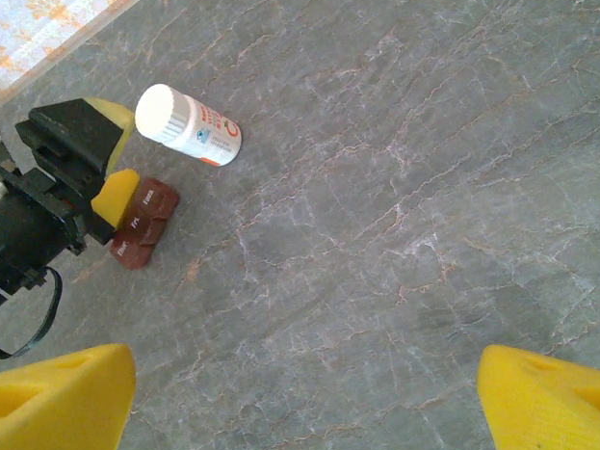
| point x=342, y=132 observed depth | 0.293 meters |
| camera depth of point x=64, y=179 | 0.258 meters |
| distance between point x=105, y=137 and the bottle at x=185, y=126 | 0.056 meters |
| point x=371, y=77 observed depth | 0.288 meters |
| range offset point x=86, y=286 behind point x=105, y=137 | 0.156 meters |
| further back: the bottle at x=185, y=126 or point x=535, y=436 | The bottle at x=185, y=126 |
| depth of point x=458, y=71 | 0.256 meters |
| point x=64, y=179 ↔ point x=458, y=71 distance | 0.282 meters |
